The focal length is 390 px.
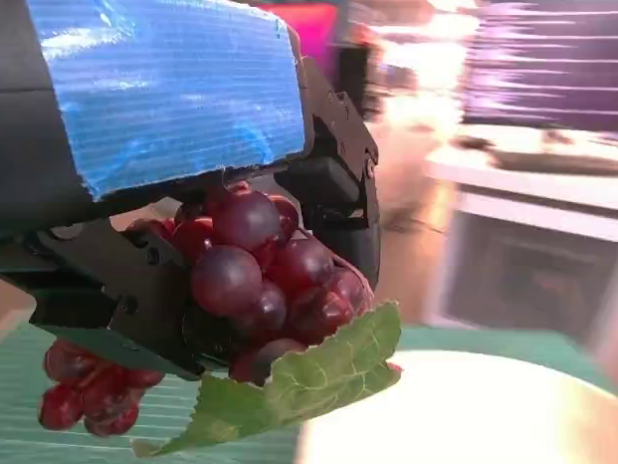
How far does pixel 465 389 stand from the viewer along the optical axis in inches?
12.38

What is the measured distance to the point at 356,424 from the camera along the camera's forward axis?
0.980 feet

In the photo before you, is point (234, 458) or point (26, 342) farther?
point (26, 342)

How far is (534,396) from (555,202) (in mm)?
1067

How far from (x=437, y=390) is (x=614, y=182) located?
1199 millimetres

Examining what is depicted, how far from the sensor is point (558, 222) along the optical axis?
1.167 m

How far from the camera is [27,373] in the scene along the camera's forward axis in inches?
13.19

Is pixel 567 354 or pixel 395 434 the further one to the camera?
pixel 567 354

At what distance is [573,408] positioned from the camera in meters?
0.283

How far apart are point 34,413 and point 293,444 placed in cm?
20.2

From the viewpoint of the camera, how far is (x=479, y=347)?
16.41 inches

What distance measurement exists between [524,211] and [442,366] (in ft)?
3.496

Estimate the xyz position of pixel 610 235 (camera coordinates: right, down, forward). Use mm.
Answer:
(864, 10, 1113)

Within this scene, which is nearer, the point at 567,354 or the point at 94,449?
the point at 94,449

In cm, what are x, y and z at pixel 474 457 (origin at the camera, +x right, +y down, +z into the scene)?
(12.1, 16.6, 28.3)

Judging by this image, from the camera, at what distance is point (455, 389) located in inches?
12.43

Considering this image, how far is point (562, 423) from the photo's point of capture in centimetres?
28.4

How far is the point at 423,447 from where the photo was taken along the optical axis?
0.289 metres

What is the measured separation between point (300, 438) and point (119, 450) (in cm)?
12.9

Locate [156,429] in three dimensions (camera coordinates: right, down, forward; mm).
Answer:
(-117, 151, 294)

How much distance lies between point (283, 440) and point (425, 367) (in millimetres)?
126
